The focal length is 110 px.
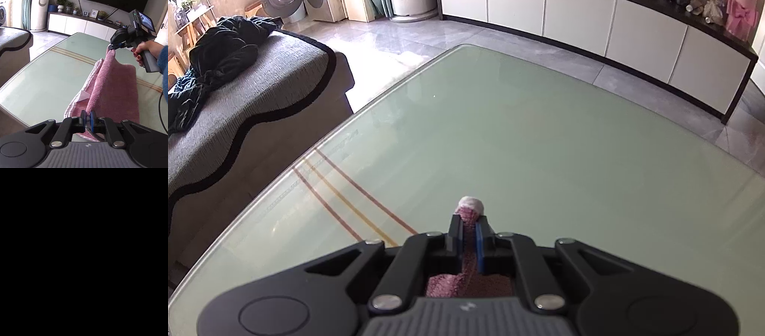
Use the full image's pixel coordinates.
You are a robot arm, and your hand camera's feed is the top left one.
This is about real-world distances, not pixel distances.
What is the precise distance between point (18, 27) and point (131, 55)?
2.488 metres

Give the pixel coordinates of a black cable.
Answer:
[160,117]

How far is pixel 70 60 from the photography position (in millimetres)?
482

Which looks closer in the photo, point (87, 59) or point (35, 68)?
point (35, 68)

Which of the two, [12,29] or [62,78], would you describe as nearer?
[62,78]

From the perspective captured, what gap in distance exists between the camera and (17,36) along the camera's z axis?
0.716 metres

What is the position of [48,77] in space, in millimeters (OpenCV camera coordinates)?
(-128, -24, 375)

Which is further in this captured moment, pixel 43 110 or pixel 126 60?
pixel 126 60

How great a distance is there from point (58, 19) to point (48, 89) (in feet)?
6.430

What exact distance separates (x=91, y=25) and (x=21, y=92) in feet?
5.611

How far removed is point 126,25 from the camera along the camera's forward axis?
5.538 feet

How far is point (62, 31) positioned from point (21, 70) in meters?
1.837

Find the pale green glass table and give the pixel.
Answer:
(41, 86)

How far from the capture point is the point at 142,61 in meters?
0.267

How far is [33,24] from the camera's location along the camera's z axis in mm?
1886

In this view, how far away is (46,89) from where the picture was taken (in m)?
0.333

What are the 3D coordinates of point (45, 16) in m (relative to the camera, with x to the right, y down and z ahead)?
(-0.822, -1.447, 1.862)

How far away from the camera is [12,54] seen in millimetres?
693

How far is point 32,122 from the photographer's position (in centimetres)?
24.4

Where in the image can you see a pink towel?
[117, 92]
